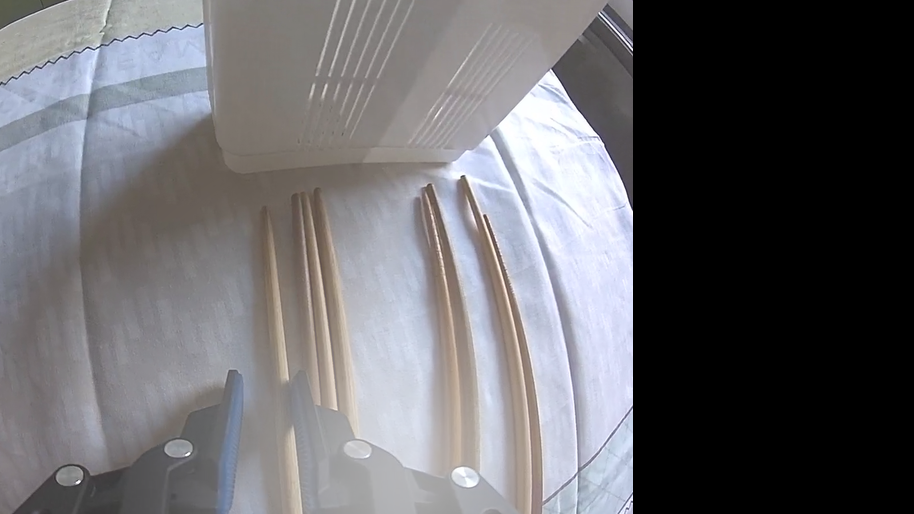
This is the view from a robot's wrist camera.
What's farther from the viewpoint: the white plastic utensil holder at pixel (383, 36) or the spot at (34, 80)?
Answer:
the spot at (34, 80)
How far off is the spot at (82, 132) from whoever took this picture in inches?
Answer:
about 5.7 in
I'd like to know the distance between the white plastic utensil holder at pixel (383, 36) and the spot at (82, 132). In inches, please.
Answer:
about 5.8 in
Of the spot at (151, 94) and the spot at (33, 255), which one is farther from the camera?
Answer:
the spot at (151, 94)
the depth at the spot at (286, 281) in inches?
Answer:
about 5.5 in
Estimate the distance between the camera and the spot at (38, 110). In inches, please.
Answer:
about 5.7 in
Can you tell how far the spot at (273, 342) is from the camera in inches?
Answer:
about 5.0 in
